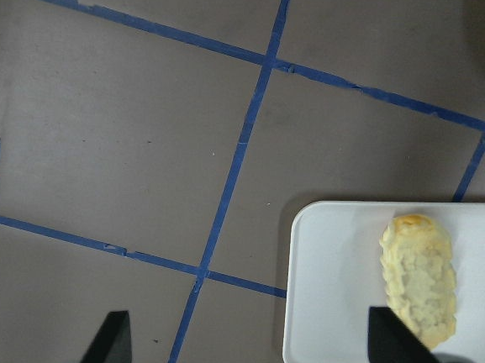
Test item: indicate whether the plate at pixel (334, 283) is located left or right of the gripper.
right

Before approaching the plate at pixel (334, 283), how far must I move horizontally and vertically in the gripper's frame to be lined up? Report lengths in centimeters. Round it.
right 12 cm, down 9 cm

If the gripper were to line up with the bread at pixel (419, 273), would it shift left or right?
right

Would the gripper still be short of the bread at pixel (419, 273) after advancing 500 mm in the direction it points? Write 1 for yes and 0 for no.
0

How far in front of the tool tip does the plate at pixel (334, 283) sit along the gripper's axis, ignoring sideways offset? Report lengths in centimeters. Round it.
27 cm

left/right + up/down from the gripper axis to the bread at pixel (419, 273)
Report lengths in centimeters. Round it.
right 19 cm, down 6 cm

